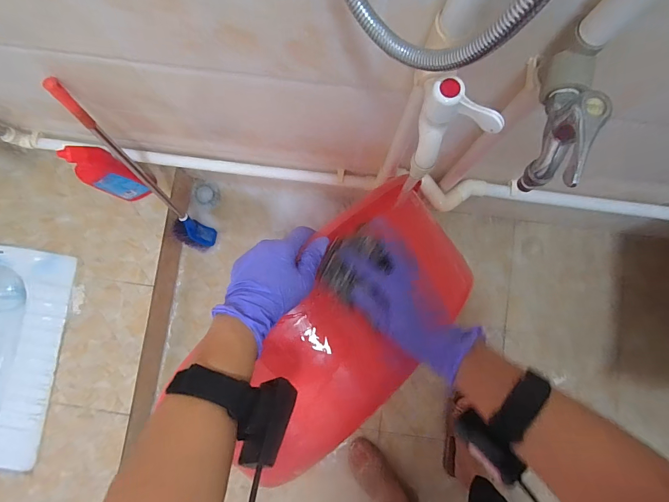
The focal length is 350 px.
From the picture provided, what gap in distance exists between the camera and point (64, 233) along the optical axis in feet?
2.792

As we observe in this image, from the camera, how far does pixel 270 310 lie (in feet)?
1.092

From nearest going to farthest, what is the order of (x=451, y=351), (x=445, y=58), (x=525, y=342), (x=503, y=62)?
(x=445, y=58), (x=451, y=351), (x=503, y=62), (x=525, y=342)

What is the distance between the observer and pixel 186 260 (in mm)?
929

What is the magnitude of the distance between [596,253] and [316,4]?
3.090 ft

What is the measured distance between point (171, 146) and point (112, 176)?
0.132 meters

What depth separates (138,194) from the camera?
2.660ft

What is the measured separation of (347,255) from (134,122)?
558 millimetres

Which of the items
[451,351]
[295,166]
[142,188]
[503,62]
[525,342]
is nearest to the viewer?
[451,351]

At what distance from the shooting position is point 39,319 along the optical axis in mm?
803

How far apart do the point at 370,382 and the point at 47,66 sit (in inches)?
26.03

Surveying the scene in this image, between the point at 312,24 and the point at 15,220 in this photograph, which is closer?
the point at 312,24

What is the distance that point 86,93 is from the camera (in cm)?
61.3

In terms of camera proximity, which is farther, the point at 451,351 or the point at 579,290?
the point at 579,290

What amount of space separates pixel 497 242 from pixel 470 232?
78 millimetres

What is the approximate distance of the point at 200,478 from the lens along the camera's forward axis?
24.1 centimetres

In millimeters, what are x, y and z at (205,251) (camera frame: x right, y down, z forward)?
(-342, 1, 930)

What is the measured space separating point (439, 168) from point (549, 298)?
1.770ft

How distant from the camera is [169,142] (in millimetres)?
721

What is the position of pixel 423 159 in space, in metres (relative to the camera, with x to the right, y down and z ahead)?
(0.079, -0.082, 0.313)

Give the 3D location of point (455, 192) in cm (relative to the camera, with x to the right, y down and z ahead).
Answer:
(22.5, -10.9, 65.3)

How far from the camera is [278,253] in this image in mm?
357

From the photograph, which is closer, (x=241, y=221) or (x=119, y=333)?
(x=119, y=333)
